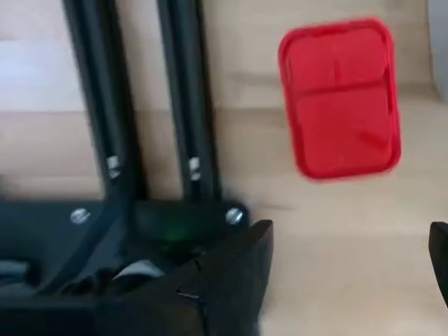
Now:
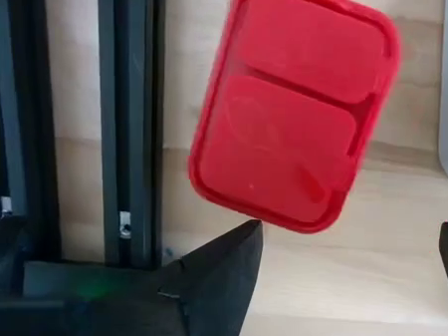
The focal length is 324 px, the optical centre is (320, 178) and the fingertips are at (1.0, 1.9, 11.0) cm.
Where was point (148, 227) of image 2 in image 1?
[211, 171]
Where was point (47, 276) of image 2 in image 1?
[147, 210]
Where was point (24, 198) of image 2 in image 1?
[124, 157]
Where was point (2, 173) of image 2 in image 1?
[107, 140]
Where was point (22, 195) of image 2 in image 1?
[123, 155]
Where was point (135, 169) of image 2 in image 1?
[198, 125]
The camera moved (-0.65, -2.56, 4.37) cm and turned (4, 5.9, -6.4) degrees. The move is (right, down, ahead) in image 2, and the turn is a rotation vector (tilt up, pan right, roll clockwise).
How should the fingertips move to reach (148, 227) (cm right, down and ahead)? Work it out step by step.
Same point in image 1: (211, 171)
Lens distortion: small
Corrected for the turn = (211, 171) rotated by (-4, -5.9, 6.4) degrees = (173, 179)
Disparity in y = 179 - 227 = -48 px
Pixels from centre = 179 - 178 = 1 px
Depth = (focal length * move down - pixels from centre * move ahead) / disparity = (324 * (-2.56) - 1 * 4.37) / (-48) = (-829.44 - 4.37) / (-48) = -833.81 / (-48) = 17.4 cm
Right of the camera = (x - centre x) * depth / focal length = (148 - 320) * 17.4 / 324 = -9.2 cm
Down from the camera = (y - centre y) * depth / focal length = (227 - 178) * 17.4 / 324 = 2.6 cm
From the fingertips = (right, down, depth) - fingertips = (-9.2, 2.6, 17.4) - (1.0, 1.9, 11.0) = (-10.2, 0.7, 6.4) cm
Between the fingers? no
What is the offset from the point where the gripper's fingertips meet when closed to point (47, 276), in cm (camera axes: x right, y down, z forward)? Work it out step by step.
Same point in image 1: (147, 210)
Lens distortion: small
Corrected for the turn = (147, 210) rotated by (-4, -5.9, 6.4) degrees = (96, 213)
Disparity in y = 213 - 276 = -63 px
Pixels from centre = 213 - 178 = 35 px
Depth = (focal length * move down - pixels from centre * move ahead) / disparity = (324 * (-2.56) - 35 * 4.37) / (-63) = (-829.44 - 152.95) / (-63) = -982.39 / (-63) = 15.6 cm
Right of the camera ~ -13.4 cm
Down from the camera ~ 4.8 cm
From the fingertips = (right, down, depth) - fingertips = (-13.4, 4.8, 15.6) - (1.0, 1.9, 11.0) = (-14.4, 2.9, 4.6) cm
Between the fingers? no
